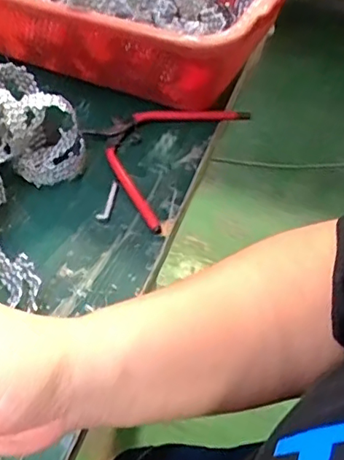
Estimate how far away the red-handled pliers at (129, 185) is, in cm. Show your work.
Edge pixels: (81, 132), (250, 114)
Physical size across the line of sight ≈ 15.0 cm
Apparent size = √((250 - 81)² + (132 - 114)²) = 170 px
Focal length ≈ 550 px
Depth = focal length · physical size / apparent size = 550 · 15.0 / 170 = 48.5 cm
